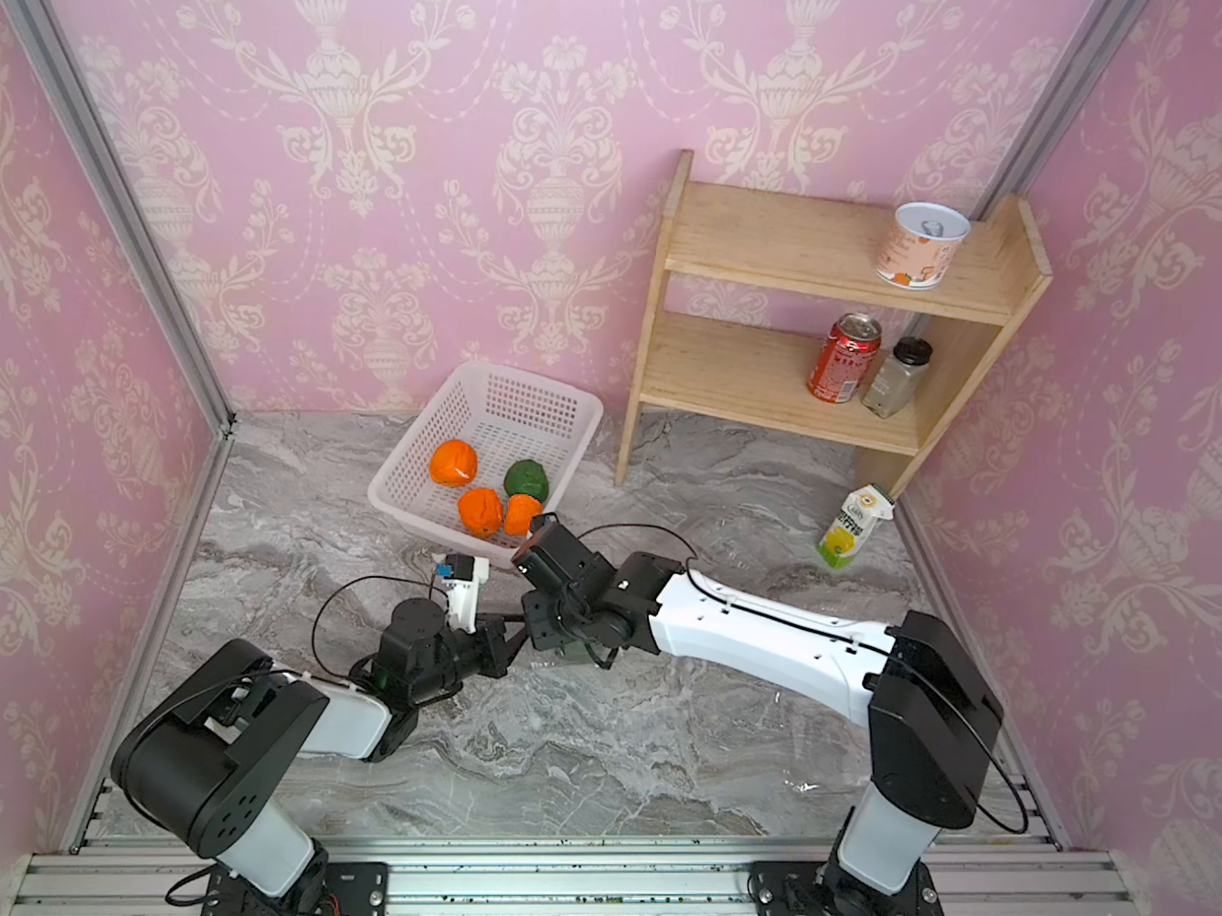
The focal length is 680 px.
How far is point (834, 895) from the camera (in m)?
0.66
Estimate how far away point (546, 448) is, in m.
1.17
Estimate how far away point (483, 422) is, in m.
1.21
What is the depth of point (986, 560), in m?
0.98
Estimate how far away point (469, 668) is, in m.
0.78
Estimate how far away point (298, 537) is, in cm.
106.7
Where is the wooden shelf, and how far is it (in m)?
(845, 379), 0.904 m
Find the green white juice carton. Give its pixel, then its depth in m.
(863, 510), 0.935 m
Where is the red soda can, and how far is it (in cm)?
(838, 369), 89.8 cm
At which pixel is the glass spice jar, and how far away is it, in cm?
(889, 392), 89.8 cm
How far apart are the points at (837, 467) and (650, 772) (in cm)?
62.3
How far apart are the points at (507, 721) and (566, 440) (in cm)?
48.8
